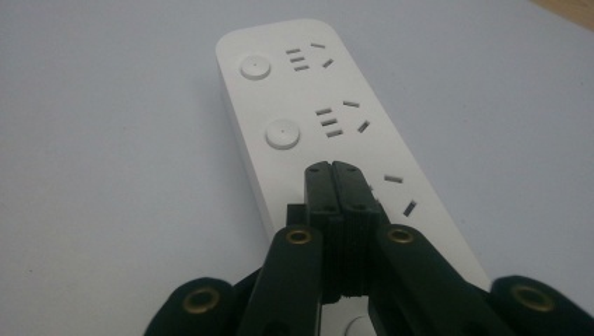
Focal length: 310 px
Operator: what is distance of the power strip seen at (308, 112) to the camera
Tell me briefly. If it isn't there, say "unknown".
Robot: Maybe 138 millimetres.
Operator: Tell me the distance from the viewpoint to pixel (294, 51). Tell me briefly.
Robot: That's 157 millimetres.
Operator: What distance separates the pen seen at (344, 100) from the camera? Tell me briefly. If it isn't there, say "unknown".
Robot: unknown
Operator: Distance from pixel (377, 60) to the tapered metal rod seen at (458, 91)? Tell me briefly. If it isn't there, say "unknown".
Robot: unknown
